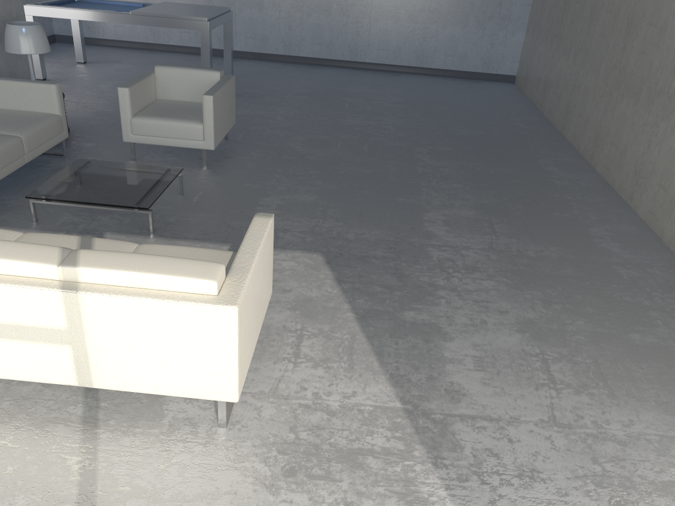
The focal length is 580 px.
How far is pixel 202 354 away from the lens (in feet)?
6.96

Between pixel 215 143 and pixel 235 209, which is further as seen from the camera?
pixel 215 143

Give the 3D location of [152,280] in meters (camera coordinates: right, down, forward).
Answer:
(-0.65, 0.10, 2.07)

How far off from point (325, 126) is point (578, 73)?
2.74 m

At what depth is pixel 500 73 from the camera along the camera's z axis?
28.9 ft

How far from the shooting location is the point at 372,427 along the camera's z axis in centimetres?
238

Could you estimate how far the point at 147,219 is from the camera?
12.8 feet

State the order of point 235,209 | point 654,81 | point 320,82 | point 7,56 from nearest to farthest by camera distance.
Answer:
point 235,209 < point 654,81 < point 7,56 < point 320,82

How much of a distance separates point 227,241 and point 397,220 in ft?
4.05

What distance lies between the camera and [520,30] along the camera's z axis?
8494mm

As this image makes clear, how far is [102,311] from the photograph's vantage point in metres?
2.06

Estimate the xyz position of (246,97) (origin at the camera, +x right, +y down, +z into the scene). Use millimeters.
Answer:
(-1072, -1843, 6913)

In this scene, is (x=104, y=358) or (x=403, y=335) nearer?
(x=104, y=358)

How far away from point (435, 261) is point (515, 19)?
20.3 ft

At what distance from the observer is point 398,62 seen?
882 cm

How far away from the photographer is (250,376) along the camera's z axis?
2.59m

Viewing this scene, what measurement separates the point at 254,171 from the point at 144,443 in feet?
9.63

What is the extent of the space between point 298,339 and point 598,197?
3.21 meters

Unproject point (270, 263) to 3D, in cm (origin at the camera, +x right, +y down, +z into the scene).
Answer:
(-31, 5, 275)

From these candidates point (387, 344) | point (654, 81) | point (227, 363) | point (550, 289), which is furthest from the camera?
point (654, 81)

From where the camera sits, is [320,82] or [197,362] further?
[320,82]

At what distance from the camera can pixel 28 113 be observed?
4469 millimetres

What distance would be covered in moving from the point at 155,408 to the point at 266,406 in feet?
1.47
